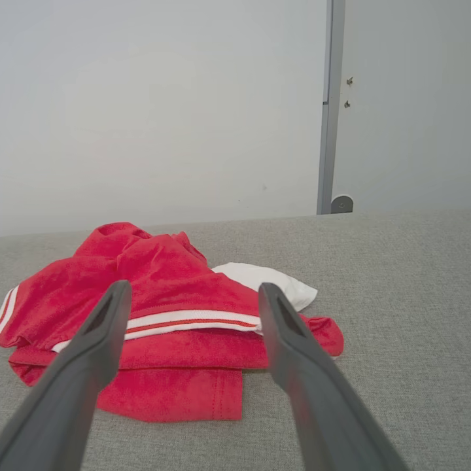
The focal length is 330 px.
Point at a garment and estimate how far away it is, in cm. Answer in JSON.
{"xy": [192, 339], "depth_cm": 23.0}
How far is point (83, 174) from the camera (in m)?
0.701
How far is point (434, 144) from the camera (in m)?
0.627
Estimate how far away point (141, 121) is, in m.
0.624
